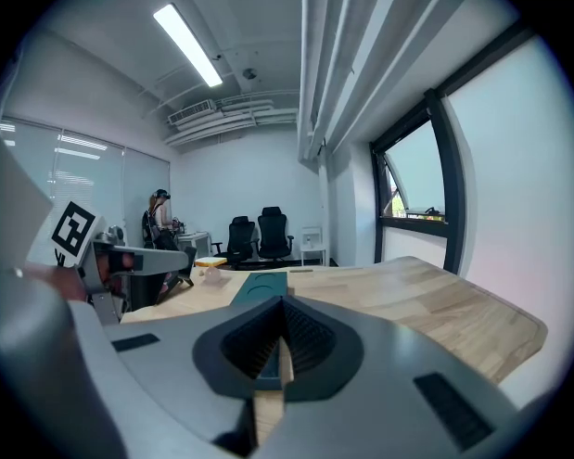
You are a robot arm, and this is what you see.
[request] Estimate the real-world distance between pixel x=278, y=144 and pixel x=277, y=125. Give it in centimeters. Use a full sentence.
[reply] The segment joining pixel x=278, y=144 and pixel x=277, y=125 has a length of 42 centimetres.
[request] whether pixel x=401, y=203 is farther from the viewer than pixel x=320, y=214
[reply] no
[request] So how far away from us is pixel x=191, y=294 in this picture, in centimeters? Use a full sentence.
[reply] From the viewpoint of this photo, pixel x=191, y=294 is 49 centimetres away.
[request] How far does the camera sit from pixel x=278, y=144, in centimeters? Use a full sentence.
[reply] Pixel x=278, y=144 has a depth from the camera of 245 centimetres.
